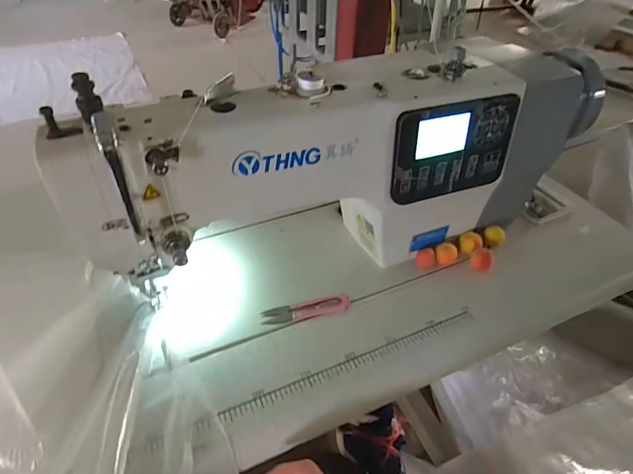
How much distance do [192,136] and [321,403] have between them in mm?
279

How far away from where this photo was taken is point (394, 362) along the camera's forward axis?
45.1cm

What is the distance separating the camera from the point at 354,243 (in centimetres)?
57.6

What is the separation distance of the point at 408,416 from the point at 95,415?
33.72 inches

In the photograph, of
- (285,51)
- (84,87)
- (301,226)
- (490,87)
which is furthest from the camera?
(285,51)

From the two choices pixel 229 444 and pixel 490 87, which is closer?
pixel 229 444

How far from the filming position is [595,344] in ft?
3.186

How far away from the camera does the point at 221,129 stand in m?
0.355

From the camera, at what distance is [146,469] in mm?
369

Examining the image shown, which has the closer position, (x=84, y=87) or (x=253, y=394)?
(x=84, y=87)

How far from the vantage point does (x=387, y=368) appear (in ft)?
1.470

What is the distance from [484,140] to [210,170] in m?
0.286

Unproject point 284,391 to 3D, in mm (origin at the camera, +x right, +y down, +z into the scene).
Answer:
(-31, 152, 419)

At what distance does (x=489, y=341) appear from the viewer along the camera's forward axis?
0.462 meters

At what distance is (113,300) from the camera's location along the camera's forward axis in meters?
0.481

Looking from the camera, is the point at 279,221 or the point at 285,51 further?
the point at 285,51

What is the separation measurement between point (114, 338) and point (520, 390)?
789 mm

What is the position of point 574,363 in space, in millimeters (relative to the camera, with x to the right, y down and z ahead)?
(561, 277, 927)

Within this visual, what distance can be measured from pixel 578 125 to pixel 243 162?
0.420 metres

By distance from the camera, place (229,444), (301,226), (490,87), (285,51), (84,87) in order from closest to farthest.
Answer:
1. (84,87)
2. (229,444)
3. (490,87)
4. (301,226)
5. (285,51)

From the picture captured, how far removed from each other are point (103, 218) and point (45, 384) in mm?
176

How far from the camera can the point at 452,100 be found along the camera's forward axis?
414 mm

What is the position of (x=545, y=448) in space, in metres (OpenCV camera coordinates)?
(0.367, 0.339, 0.681)
